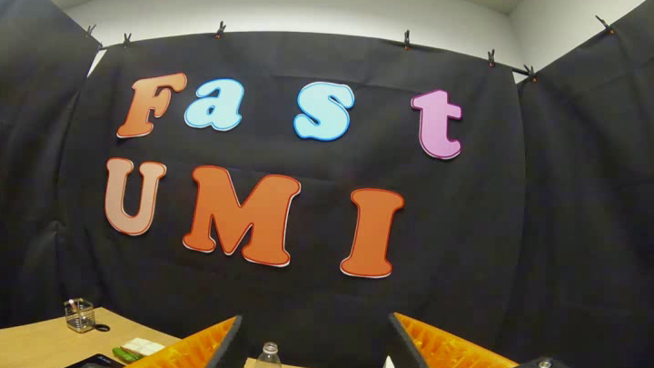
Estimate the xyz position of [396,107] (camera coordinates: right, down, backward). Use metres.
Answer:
(0.244, -0.302, -0.966)

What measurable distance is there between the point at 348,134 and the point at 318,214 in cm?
31.0

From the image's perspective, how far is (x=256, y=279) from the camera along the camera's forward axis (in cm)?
84.0

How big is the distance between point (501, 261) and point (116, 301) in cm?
144.4

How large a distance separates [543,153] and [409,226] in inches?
26.70

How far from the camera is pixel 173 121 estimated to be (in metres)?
0.91

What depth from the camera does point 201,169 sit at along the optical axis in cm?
88.6

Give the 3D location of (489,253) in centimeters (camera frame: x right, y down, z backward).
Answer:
(57.7, 27.5, -89.0)

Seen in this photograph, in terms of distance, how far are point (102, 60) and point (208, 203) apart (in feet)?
3.33

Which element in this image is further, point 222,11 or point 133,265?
point 222,11

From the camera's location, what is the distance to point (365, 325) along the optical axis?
0.83 m

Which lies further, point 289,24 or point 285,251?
point 289,24

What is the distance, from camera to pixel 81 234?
2.720 ft

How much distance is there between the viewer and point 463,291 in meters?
0.86

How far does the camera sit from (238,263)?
2.774 feet

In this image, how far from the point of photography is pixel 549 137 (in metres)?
0.90

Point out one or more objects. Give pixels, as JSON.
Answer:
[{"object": "glass cup", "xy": [79, 314]}]
